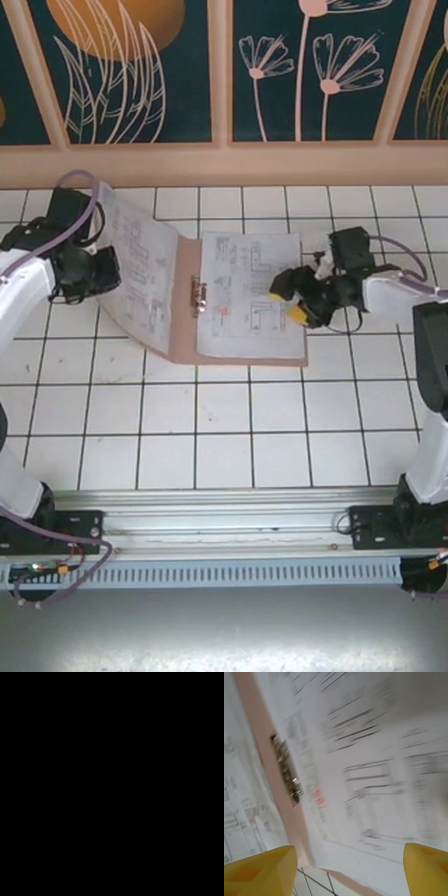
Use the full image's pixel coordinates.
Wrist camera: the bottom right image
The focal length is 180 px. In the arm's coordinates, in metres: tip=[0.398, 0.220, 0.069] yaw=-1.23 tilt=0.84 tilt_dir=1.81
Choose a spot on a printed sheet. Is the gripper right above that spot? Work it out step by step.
Printed sheet: at (382, 775)
Where the gripper would land: (407, 814)
Error right in the picture ≈ -0.021 m
Error up in the picture ≈ 0.023 m
Picture right, in the arm's axes = (cos(yaw), sin(yaw)) = (cos(-1.23), sin(-1.23)) = (0.334, -0.942)
Picture up, in the arm's axes = (-sin(yaw), cos(yaw)) = (0.942, 0.334)
Move = error right * picture right + error up * picture up = -0.021 * (0.334, -0.942) + 0.023 * (0.942, 0.334) = (0.015, 0.027) m
Target = tip + move = (0.398, 0.220) + (0.015, 0.027) = (0.413, 0.247) m
Length of the move = sqrt(0.015^2 + 0.027^2) = 0.031 m
Lined up (within 0.02 m)? 0.031 >= 0.02, so no
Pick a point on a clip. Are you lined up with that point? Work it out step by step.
Clip: at (287, 777)
Where the gripper would land: (407, 814)
Error right in the picture ≈ -0.177 m
Error up in the picture ≈ -0.016 m (measured in the arm's xy plane; from this camera angle, the point appears above the landing spot)
Picture right, in the arm's axes = (cos(yaw), sin(yaw)) = (cos(-1.23), sin(-1.23)) = (0.334, -0.942)
Picture up, in the arm's axes = (-sin(yaw), cos(yaw)) = (0.942, 0.334)
Move = error right * picture right + error up * picture up = -0.177 * (0.334, -0.942) + (-0.016) * (0.942, 0.334) = (-0.074, 0.161) m
Target = tip + move = (0.398, 0.220) + (-0.074, 0.161) = (0.324, 0.381) m
Length of the move = sqrt((-0.074)^2 + 0.161^2) = 0.177 m
Lined up (within 0.02 m)? 0.177 >= 0.02, so no
